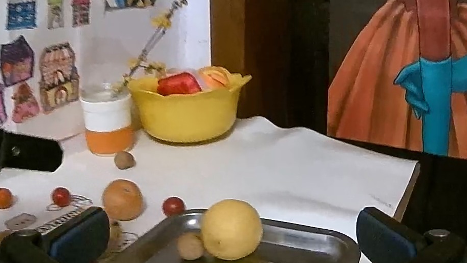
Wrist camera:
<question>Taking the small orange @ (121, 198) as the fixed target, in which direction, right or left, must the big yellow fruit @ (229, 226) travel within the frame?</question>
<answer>left</answer>
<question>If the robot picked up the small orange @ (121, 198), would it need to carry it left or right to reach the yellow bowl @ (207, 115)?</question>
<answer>right</answer>
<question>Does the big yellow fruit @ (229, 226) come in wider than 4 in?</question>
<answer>no</answer>
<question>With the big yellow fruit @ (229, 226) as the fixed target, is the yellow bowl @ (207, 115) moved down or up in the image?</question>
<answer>down</answer>
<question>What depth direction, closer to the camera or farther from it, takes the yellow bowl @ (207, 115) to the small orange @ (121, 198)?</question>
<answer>closer</answer>
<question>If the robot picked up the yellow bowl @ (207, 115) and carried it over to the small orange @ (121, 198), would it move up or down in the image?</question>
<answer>down</answer>
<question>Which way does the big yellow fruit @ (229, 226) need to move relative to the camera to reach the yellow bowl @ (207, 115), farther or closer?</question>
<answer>farther</answer>
